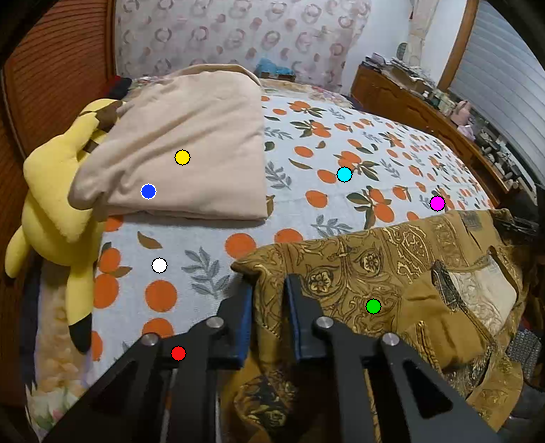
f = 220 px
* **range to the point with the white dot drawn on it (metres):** 0.121
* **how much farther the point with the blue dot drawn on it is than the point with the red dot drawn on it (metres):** 0.075
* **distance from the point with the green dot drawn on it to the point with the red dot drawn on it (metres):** 0.114
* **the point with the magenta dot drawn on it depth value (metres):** 0.233
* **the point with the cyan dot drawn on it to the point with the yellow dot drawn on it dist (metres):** 0.157
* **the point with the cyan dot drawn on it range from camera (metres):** 0.214
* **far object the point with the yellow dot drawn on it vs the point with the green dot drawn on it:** point with the yellow dot drawn on it
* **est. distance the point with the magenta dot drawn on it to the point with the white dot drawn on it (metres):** 0.322
